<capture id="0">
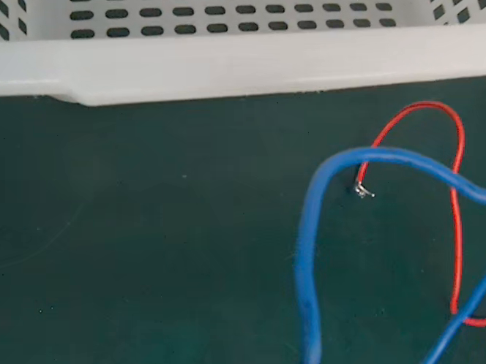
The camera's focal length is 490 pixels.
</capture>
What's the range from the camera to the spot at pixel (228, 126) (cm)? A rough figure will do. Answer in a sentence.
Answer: The camera's distance to the spot at pixel (228, 126) comes out to 24 centimetres.
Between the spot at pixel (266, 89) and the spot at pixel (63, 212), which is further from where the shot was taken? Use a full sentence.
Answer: Looking at the spot at pixel (63, 212) and the spot at pixel (266, 89), the one further back is the spot at pixel (63, 212).
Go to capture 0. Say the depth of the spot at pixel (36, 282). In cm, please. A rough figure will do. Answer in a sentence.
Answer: The camera's distance to the spot at pixel (36, 282) comes out to 21 centimetres.
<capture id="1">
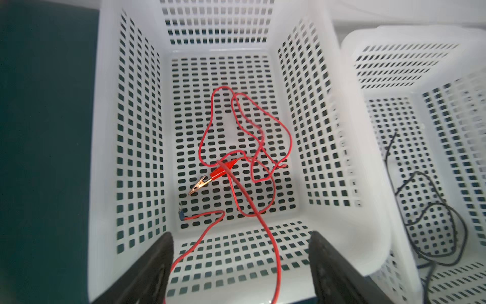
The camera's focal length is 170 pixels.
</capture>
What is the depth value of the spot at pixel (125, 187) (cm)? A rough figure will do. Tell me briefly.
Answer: The depth of the spot at pixel (125, 187) is 17 centimetres.
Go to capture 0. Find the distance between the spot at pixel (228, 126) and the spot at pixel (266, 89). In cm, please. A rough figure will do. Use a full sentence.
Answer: Taking depth into account, the spot at pixel (228, 126) and the spot at pixel (266, 89) are 10 centimetres apart.
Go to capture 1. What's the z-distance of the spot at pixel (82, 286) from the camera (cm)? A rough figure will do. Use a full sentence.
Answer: Measured from the camera, the spot at pixel (82, 286) is 21 centimetres away.
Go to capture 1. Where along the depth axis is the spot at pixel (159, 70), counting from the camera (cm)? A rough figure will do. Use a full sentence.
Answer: The camera depth at the spot at pixel (159, 70) is 27 centimetres.
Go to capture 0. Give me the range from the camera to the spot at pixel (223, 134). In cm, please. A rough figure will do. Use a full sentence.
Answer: The spot at pixel (223, 134) has a depth from the camera of 24 centimetres.
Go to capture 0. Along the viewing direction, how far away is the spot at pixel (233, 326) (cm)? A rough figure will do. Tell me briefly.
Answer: The spot at pixel (233, 326) sits 22 centimetres from the camera.
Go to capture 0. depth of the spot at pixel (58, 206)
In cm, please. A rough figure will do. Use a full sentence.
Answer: Along the camera's viewing axis, the spot at pixel (58, 206) is 22 centimetres out.
